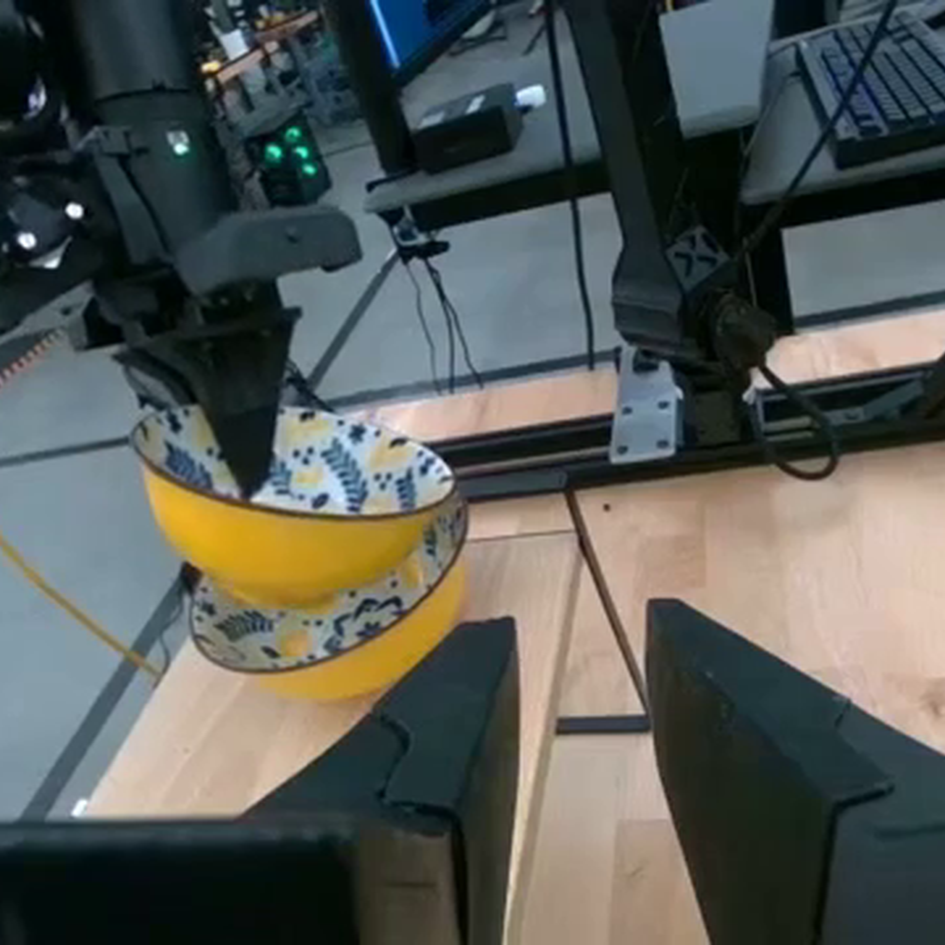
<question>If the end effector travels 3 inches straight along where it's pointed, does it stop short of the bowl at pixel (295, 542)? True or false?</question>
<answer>True.</answer>
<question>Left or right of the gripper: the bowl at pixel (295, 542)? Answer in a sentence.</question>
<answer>Relative to the gripper, the bowl at pixel (295, 542) is on the left.</answer>
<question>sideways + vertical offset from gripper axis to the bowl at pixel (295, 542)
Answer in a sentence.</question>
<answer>Aligning the claw with the bowl at pixel (295, 542) in the gripper's frame takes 3.0 inches to the left and 2.4 inches down.</answer>
